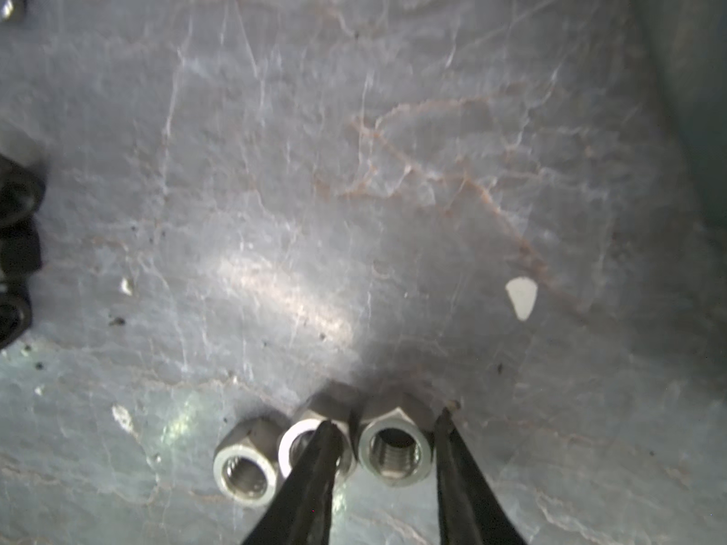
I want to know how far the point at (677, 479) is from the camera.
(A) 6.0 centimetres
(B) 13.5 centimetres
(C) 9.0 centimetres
C
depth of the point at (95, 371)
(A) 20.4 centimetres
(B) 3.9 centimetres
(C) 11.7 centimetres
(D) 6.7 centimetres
C
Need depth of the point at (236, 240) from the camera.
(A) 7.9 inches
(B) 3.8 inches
B
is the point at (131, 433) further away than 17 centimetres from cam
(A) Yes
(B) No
B
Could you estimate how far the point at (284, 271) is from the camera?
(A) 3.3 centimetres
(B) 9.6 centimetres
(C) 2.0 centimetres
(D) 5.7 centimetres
B
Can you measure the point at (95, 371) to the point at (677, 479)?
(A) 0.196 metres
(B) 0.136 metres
A
